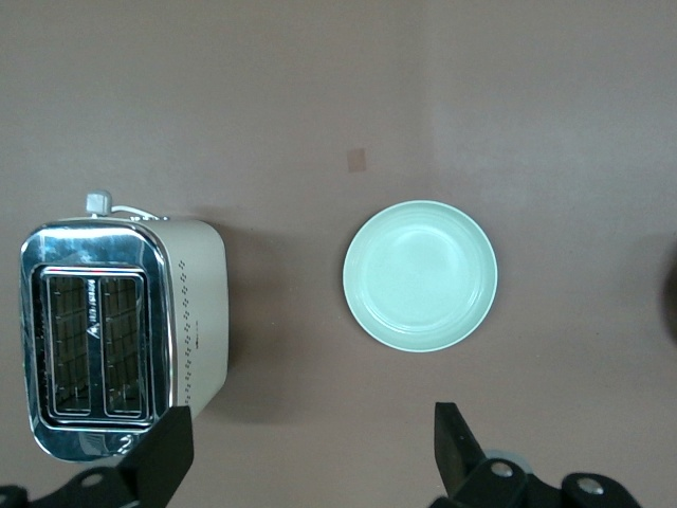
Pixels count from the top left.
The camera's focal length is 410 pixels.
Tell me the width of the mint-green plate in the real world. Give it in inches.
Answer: 7.9
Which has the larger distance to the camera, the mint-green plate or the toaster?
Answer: mint-green plate
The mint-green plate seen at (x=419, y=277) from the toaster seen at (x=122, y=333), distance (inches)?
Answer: 14.0
